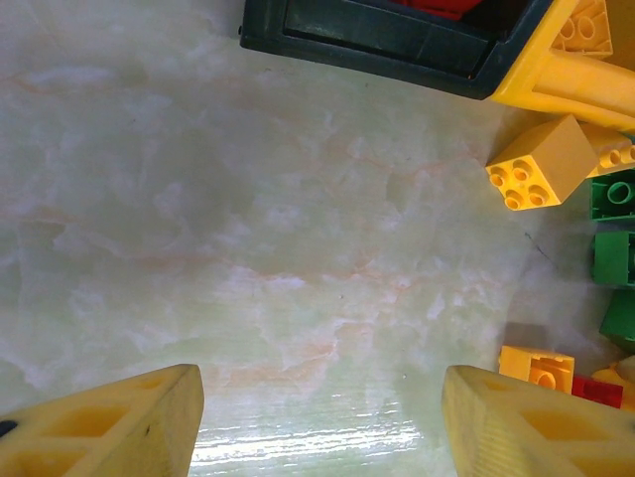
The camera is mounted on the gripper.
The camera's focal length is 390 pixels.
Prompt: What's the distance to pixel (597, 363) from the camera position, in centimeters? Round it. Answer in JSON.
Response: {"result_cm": 24}

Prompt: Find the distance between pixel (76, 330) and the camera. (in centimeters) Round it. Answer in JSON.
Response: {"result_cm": 15}

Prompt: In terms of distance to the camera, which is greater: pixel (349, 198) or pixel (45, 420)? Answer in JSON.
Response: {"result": "pixel (349, 198)"}

